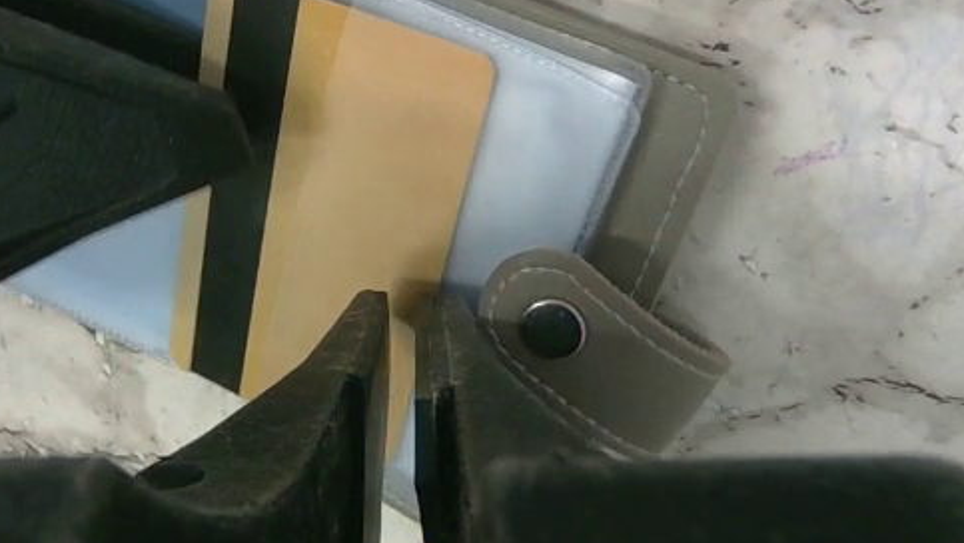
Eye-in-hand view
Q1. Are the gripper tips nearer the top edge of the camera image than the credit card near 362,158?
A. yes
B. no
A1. B

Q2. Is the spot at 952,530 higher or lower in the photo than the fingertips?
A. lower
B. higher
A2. A

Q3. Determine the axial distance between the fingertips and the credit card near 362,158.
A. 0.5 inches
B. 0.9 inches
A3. B

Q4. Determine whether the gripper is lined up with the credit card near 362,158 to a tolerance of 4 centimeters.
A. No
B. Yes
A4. B

